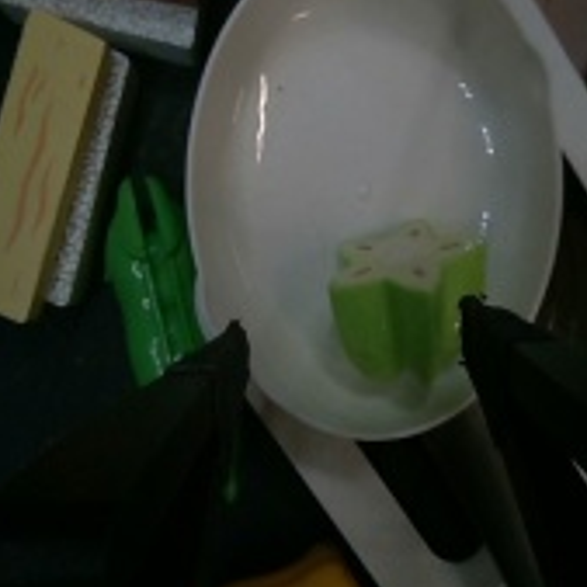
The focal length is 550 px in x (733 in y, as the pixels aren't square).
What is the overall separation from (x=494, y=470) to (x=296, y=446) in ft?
0.229

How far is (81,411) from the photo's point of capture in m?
0.210

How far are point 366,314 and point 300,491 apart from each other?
7.5 centimetres

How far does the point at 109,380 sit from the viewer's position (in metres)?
0.210

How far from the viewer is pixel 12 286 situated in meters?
0.181

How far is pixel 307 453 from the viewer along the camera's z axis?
190 millimetres

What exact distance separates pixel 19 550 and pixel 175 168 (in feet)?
0.492

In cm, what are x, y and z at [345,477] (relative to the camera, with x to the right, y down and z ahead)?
(1.8, 4.8, 19.2)

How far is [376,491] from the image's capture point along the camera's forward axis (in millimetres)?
193

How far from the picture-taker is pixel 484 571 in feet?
0.648

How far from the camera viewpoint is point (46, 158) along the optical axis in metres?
0.180

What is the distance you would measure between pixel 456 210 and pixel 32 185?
14.1 centimetres

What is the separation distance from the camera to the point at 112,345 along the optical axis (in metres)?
0.209

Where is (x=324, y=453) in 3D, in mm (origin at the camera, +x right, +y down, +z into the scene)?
(11, 41, 191)

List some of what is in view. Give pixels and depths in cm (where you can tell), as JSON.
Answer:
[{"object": "white pan", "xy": [317, 98]}, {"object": "tan block", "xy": [43, 161], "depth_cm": 18.0}, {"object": "green leafy toy", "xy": [151, 279]}]
